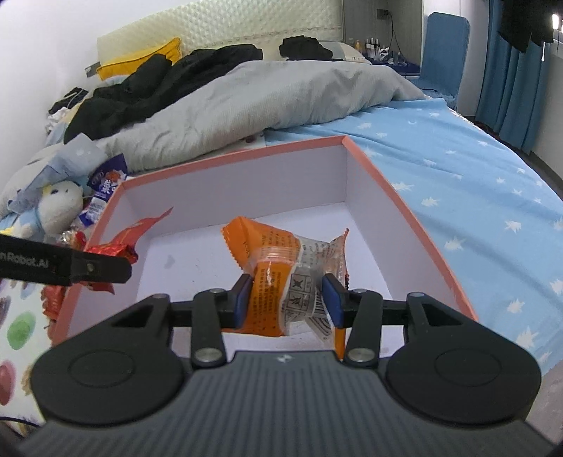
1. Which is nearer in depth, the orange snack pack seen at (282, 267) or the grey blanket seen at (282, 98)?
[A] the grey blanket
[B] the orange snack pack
B
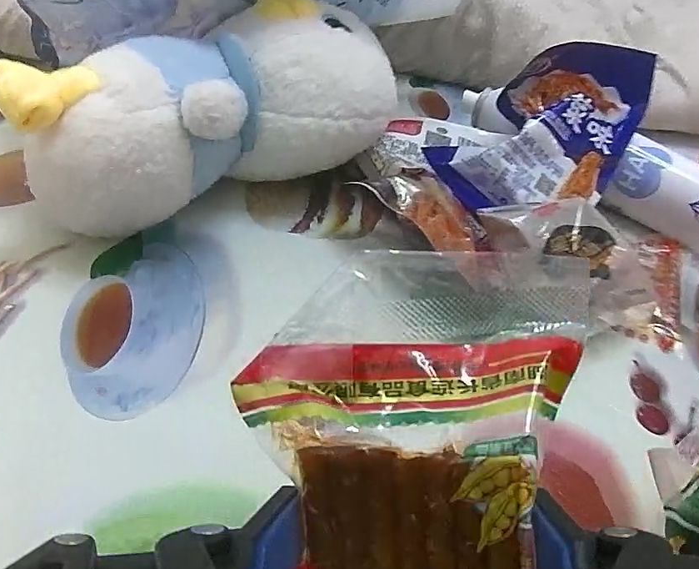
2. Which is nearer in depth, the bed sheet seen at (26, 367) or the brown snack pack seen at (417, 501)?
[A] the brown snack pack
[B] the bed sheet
A
